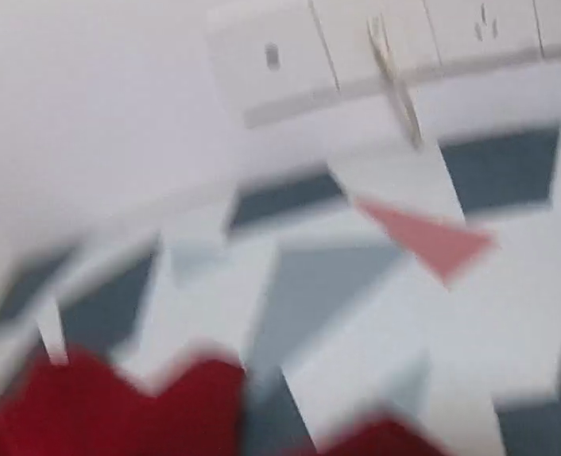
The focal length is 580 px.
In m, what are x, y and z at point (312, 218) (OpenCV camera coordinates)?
(0.024, -0.007, 0.459)

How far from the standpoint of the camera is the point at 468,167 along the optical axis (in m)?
0.449

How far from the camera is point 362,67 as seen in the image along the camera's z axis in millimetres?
469

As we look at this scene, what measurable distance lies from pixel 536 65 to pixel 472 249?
0.192m

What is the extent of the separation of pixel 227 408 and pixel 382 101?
28.6cm

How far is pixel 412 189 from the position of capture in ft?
1.464

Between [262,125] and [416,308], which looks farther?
[262,125]

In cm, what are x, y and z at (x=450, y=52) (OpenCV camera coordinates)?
(13.0, -14.5, 45.3)

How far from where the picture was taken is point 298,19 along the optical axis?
1.483 ft

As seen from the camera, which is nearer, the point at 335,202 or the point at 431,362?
the point at 431,362

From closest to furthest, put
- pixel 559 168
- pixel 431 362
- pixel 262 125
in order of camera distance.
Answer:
pixel 431 362 → pixel 559 168 → pixel 262 125

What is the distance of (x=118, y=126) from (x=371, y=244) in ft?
0.836

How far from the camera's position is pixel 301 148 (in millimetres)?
517

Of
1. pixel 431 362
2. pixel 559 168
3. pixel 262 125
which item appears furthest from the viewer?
pixel 262 125

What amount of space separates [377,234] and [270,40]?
0.179 m

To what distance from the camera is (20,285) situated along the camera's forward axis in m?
0.564

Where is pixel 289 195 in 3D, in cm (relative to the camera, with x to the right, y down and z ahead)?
(0.7, -2.8, 49.9)

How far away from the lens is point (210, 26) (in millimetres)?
462

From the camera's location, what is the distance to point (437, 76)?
0.467m

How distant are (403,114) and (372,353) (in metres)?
0.237

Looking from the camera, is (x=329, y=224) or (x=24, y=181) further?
(x=24, y=181)

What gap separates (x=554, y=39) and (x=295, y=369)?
1.090ft

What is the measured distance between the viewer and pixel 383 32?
17.65 inches
